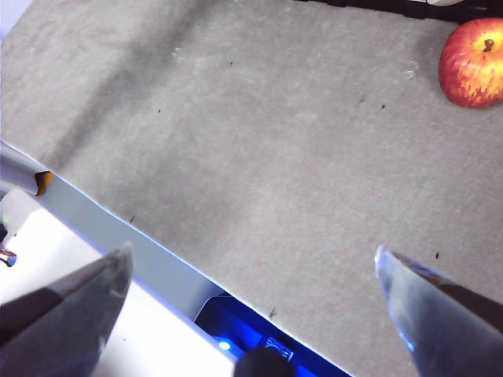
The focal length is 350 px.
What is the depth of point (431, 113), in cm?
36.8
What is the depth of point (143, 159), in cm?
48.0
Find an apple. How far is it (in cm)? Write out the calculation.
Position in the image: (471, 60)
Edges: (470, 21), (470, 107)
Size in the image = 107 − 21 = 86 px
Actual size ≈ 7.6 cm
Distance from the camera = focal length × actual size / size in the image = 350 × 7.6 / 86 = 30.9 cm
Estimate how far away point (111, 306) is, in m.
0.112
